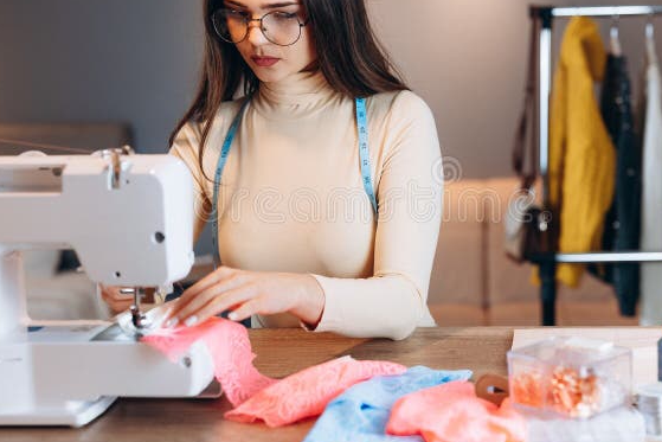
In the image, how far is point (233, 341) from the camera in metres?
1.35

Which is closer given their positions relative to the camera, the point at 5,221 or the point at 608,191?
the point at 5,221

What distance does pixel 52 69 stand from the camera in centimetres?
407

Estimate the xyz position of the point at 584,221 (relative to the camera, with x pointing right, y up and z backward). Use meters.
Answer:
(0.77, 0.00, -2.93)

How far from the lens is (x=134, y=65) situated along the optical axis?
13.2ft

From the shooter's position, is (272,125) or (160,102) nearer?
(272,125)

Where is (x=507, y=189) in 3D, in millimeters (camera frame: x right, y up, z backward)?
(716, 130, -3914)

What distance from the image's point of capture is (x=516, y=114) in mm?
3892

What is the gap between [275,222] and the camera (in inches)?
71.5

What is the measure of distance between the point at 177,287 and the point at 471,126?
2.07 m

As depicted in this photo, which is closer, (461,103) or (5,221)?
(5,221)

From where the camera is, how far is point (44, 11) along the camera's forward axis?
158 inches

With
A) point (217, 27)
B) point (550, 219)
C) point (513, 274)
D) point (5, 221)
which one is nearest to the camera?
point (5, 221)

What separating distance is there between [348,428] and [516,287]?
2.80m

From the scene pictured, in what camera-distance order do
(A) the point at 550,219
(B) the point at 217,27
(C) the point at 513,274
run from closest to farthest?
(B) the point at 217,27, (A) the point at 550,219, (C) the point at 513,274

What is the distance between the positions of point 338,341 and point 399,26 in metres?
2.40

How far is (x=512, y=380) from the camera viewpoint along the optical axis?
1.20 m

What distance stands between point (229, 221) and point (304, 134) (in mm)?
220

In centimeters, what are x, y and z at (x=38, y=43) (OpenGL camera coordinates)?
(-121, 73, -405)

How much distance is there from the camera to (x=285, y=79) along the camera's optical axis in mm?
1858

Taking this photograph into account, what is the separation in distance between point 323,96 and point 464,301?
7.06ft

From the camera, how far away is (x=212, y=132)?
1.92m

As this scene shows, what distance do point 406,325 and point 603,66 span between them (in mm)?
1772
